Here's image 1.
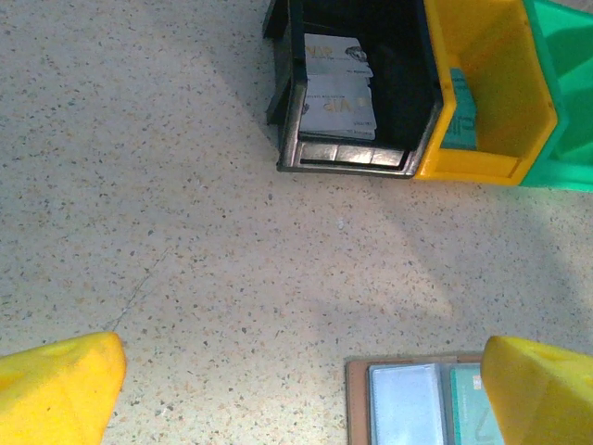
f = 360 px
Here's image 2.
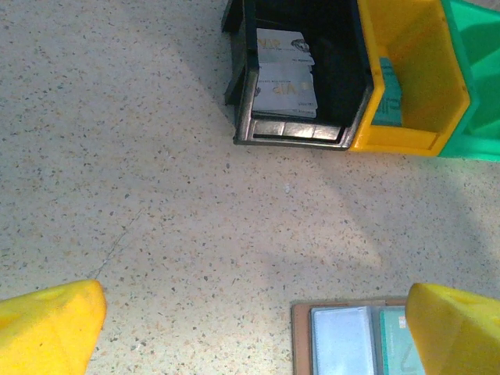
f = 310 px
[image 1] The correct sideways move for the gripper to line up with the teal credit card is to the right.
